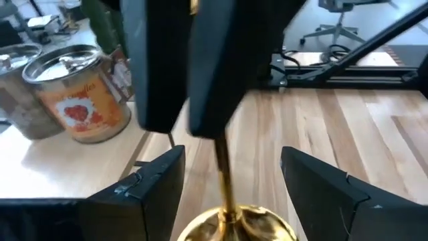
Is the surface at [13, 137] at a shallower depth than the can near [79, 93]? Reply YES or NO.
NO
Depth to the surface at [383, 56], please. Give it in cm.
Somewhere near 61.4 cm.
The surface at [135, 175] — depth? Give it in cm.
It's about 7.4 cm away.
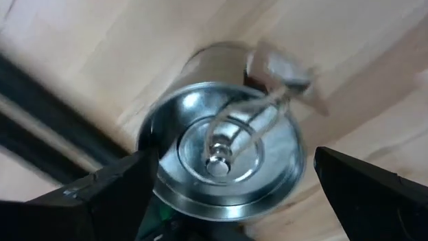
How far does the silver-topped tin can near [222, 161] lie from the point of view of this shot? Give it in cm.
Approximately 9.8 cm.
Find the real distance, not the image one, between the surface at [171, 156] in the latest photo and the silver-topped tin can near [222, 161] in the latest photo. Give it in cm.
My estimate is 3.0 cm.
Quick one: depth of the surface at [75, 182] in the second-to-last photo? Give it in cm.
It's roughly 22.5 cm from the lens.
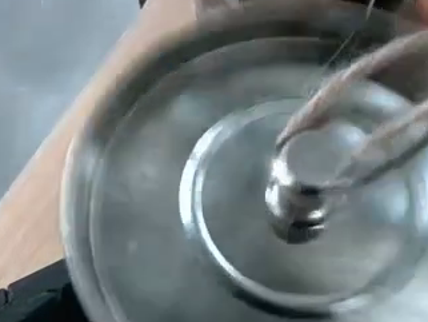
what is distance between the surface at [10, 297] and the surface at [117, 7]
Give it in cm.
Around 147.8 cm.
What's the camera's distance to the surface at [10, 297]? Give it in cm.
Its depth is about 7.4 cm.
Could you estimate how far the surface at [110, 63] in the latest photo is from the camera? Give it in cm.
It's roughly 19.9 cm from the lens.
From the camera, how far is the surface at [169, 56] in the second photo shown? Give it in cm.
Depth: 17.3 cm.
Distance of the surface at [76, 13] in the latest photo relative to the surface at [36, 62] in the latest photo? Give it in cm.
They're about 20.1 cm apart.
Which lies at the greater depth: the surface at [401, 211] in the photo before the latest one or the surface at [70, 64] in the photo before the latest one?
The surface at [70, 64] in the photo before the latest one is farther.
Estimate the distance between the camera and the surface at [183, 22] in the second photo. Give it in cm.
16.1 cm from the camera.
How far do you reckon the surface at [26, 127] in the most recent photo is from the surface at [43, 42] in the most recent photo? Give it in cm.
~28.6 cm
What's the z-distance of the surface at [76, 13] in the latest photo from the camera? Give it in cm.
I'd estimate 144.0 cm.
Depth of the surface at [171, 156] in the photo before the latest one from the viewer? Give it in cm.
I'd say 11.5 cm.
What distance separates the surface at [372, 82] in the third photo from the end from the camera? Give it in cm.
Estimated at 55.0 cm.
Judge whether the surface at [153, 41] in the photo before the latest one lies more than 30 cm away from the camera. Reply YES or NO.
NO
